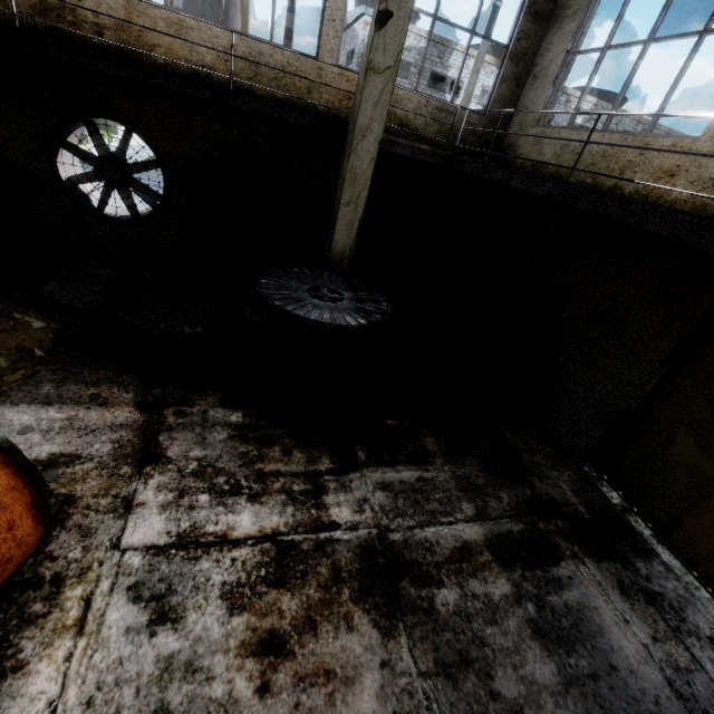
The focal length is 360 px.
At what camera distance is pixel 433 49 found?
2592cm

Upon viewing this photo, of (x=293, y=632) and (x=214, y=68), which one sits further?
(x=214, y=68)

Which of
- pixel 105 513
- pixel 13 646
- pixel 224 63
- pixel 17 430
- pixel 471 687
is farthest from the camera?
pixel 224 63

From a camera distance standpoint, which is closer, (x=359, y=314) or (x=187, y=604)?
(x=187, y=604)

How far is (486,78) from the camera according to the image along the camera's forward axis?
27672 mm

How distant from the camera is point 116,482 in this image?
4.11m

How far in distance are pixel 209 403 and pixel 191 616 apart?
2892 mm

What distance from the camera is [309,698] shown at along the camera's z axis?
2963 mm

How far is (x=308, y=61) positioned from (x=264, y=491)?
8.18 meters

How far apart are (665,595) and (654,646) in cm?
87

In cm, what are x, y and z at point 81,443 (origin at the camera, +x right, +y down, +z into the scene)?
(-340, 107, 442)

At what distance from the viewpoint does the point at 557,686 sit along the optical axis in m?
3.45

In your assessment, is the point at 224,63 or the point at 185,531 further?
the point at 224,63

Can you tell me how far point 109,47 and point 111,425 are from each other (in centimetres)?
693

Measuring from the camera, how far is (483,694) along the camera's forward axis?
128 inches

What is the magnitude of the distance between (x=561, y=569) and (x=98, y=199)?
37.5ft

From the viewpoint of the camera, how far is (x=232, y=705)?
282 cm

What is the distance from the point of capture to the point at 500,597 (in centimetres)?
405

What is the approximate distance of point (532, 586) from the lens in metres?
4.25

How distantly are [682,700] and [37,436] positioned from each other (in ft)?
25.1

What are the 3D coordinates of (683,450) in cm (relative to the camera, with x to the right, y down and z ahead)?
(473, 135, 517)

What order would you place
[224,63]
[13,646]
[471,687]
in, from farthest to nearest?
[224,63], [471,687], [13,646]

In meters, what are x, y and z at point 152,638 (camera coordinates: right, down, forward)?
(-1.75, 2.40, 3.05)
